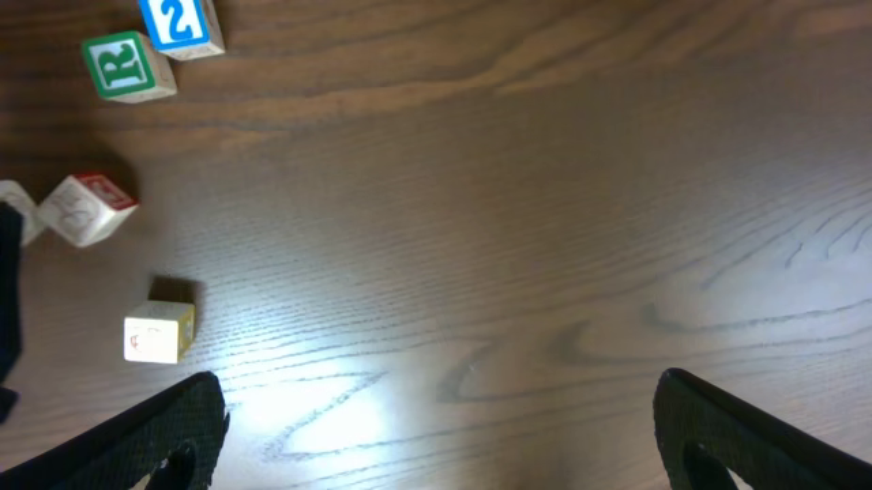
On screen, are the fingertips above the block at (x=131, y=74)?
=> No.
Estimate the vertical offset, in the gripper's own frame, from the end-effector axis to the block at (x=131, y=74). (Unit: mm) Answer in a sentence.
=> Go 56 millimetres up.
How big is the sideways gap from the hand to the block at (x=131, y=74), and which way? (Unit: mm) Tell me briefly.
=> For the block at (x=131, y=74): 163 millimetres left.
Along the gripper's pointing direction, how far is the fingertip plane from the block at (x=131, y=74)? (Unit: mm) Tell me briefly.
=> Around 179 millimetres forward.
